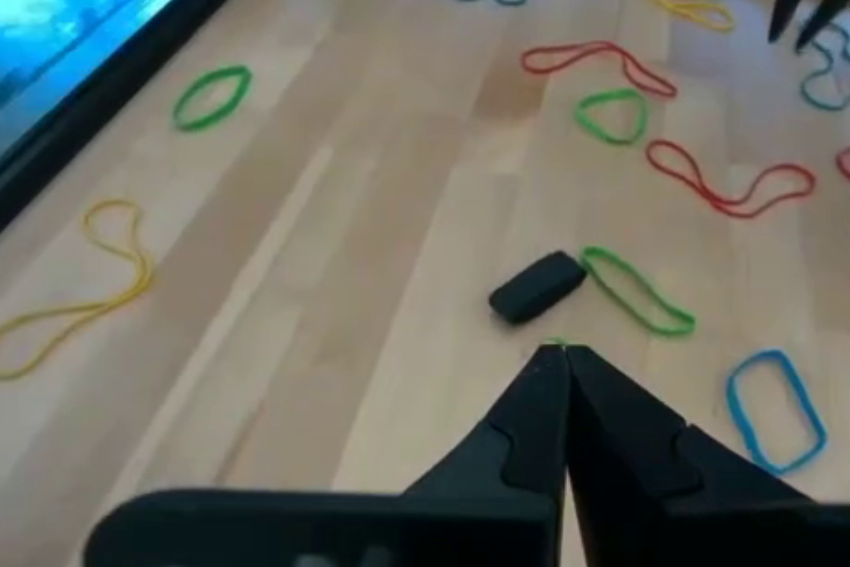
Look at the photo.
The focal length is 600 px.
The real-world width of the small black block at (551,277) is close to 2.6 centimeters.
